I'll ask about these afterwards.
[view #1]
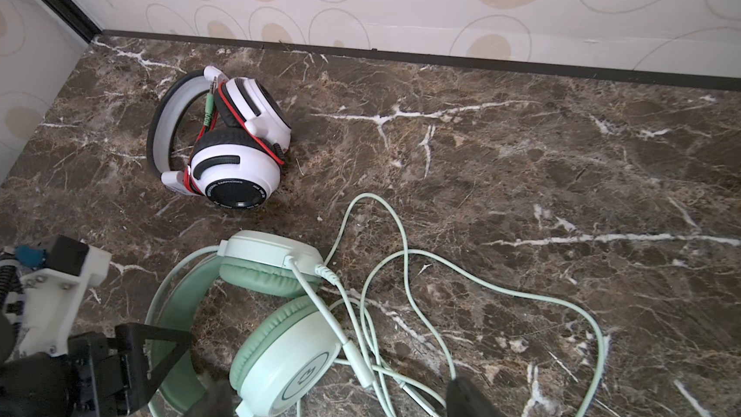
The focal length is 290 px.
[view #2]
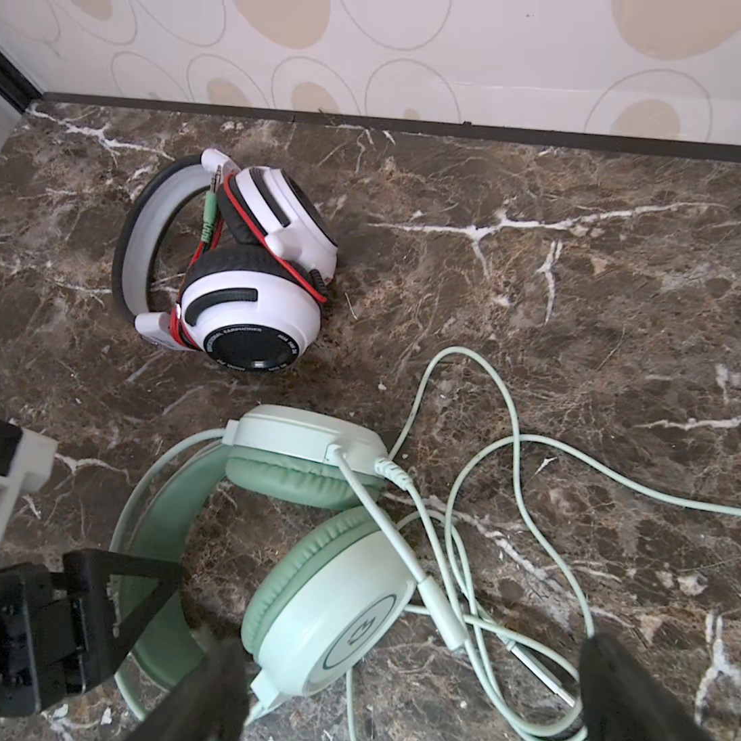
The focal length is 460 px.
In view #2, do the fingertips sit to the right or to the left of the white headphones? Right.
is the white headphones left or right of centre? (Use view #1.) Left.
